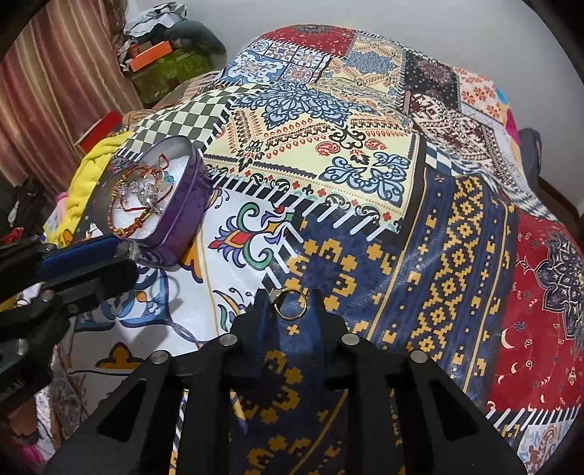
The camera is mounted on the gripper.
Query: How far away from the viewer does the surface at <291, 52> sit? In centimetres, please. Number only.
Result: 39.6
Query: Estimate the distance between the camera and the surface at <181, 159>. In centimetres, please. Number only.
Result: 15.2
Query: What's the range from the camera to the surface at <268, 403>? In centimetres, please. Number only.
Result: 9.1
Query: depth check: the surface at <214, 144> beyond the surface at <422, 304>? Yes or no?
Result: yes
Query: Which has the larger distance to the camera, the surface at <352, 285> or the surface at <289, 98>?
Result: surface at <289, 98>
